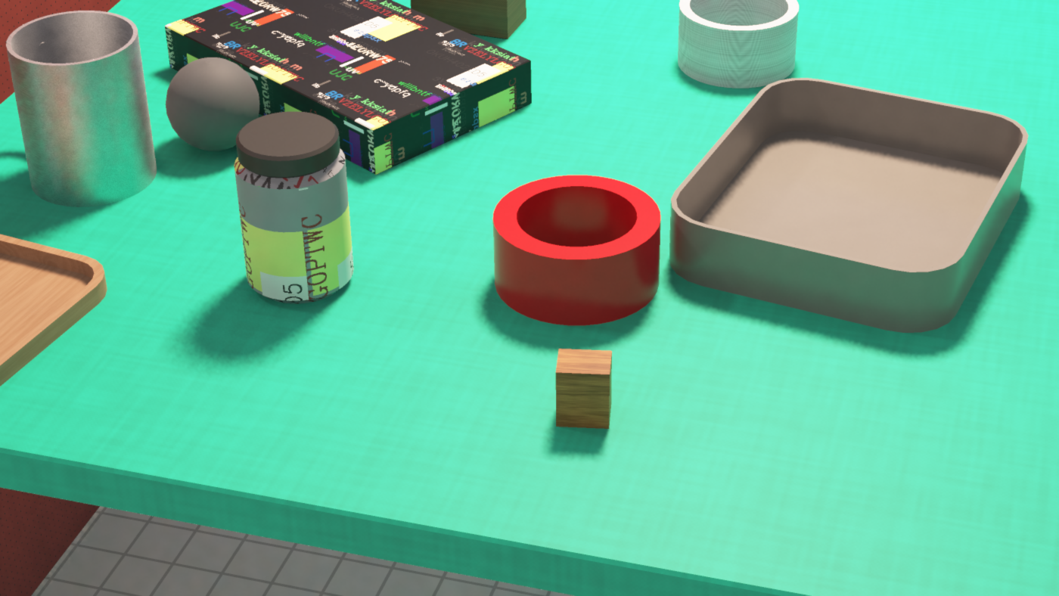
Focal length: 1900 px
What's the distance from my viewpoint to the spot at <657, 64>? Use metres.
~1.49 m
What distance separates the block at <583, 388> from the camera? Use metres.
~1.07 m
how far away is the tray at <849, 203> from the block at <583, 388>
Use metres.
~0.31 m
